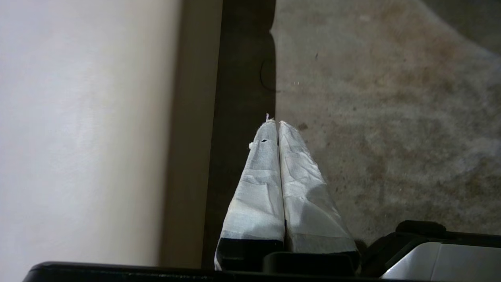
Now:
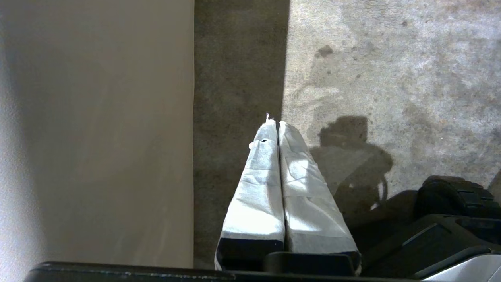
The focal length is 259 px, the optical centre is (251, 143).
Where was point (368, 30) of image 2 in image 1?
[330, 113]
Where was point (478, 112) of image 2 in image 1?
[421, 168]
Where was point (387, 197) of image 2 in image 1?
[368, 244]
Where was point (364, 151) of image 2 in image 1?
[342, 202]
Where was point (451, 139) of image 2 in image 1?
[408, 190]
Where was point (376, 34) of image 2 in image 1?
[336, 115]
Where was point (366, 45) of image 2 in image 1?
[331, 122]
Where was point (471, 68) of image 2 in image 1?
[407, 137]
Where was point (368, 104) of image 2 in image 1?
[339, 164]
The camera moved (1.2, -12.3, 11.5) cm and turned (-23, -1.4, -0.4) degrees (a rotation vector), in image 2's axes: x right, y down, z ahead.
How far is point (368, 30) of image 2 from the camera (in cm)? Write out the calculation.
Same point in image 1: (330, 113)
Lens distortion: small
With the camera's turn undone = (330, 113) rotated by (23, 1.4, 0.4) degrees = (350, -4)
Disparity in y = -4 − 30 = -34 px
Pixels from centre = -4 − 143 = -147 px
Depth = (focal length × move down − pixels from centre × move ahead) / disparity = (259 × (-12.3) − (-147) × 11.5) / (-34) = (-3185.7 − (-1690.5)) / (-34) = -1495.2 / (-34) = 44.0 cm
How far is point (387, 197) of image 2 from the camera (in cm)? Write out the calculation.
Same point in image 1: (368, 244)
Lens distortion: small
With the camera's turn undone = (368, 244) rotated by (23, 1.4, 0.4) degrees = (367, 137)
Disparity in y = 137 − 197 = -60 px
Pixels from centre = 137 − 143 = -6 px
Depth = (focal length × move down − pixels from centre × move ahead) / disparity = (259 × (-12.3) − (-6) × 11.5) / (-60) = (-3185.7 − (-69)) / (-60) = -3116.7 / (-60) = 51.9 cm
